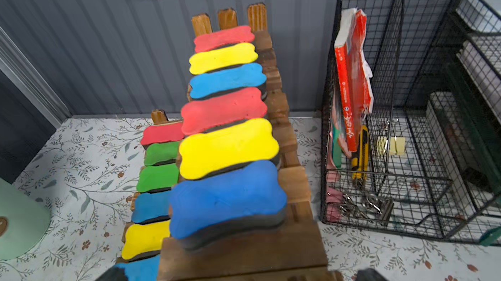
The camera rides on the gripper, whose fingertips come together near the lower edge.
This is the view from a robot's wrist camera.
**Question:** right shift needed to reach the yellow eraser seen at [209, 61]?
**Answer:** No

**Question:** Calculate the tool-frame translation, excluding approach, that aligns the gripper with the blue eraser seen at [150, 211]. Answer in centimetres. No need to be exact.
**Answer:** left 12, down 11

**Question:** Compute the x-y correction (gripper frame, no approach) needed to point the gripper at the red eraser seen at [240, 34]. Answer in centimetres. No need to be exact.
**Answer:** left 1, up 7

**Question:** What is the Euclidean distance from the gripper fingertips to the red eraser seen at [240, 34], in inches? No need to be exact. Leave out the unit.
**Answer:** 10

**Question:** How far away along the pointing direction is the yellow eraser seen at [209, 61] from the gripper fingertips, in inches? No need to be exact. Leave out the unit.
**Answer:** 8

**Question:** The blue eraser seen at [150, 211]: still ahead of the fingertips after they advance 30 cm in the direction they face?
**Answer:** No

